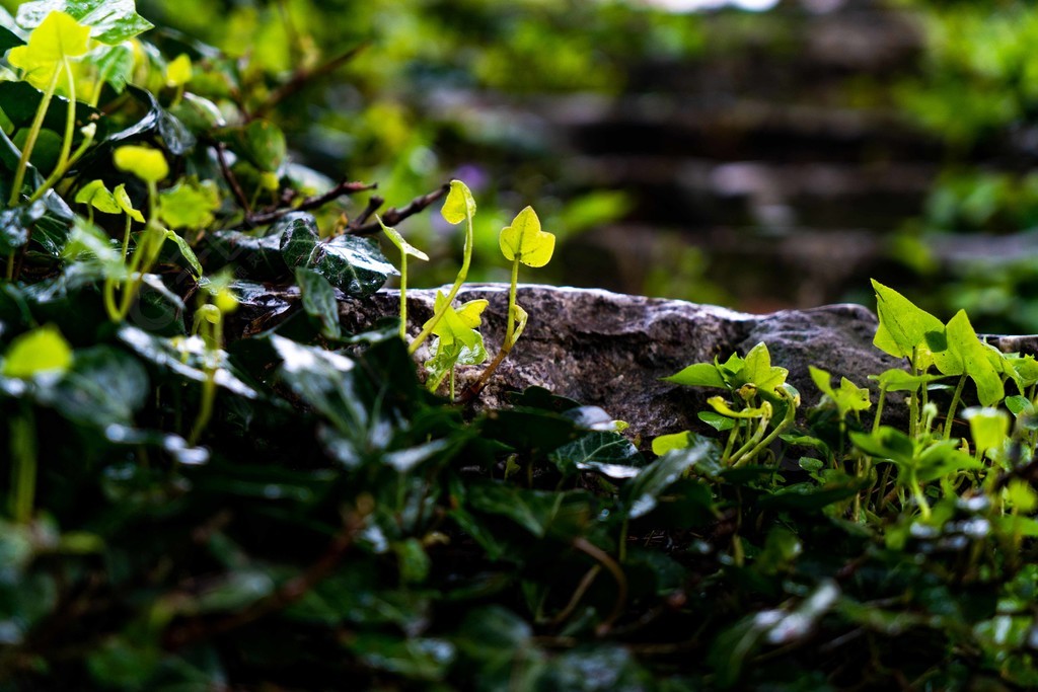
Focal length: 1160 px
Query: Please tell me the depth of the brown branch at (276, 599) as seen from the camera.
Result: Depth: 44.7 cm.
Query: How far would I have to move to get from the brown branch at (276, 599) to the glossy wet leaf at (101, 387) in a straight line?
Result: I'd say 11.9 cm.
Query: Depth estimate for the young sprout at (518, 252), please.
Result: Maybe 63.8 cm.
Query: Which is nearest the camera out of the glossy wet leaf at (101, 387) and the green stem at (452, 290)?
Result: Closer: the glossy wet leaf
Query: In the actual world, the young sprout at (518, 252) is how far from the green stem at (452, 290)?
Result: Around 5.1 cm, point to point.
